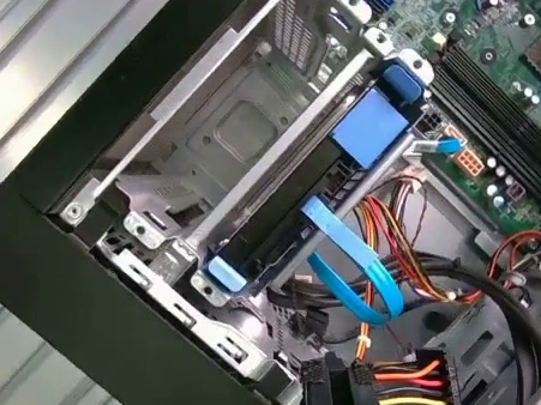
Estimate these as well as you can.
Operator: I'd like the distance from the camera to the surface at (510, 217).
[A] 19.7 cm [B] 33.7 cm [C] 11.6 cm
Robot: B
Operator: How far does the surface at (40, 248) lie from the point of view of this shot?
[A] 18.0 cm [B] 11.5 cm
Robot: A
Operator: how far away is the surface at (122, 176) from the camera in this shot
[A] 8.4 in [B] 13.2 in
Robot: A
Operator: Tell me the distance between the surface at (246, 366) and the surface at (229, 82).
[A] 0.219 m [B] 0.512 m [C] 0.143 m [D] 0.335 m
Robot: A
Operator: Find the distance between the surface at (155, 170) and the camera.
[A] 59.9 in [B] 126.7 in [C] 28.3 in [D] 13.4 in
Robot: D
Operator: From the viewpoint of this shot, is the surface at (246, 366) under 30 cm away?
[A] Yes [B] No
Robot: A
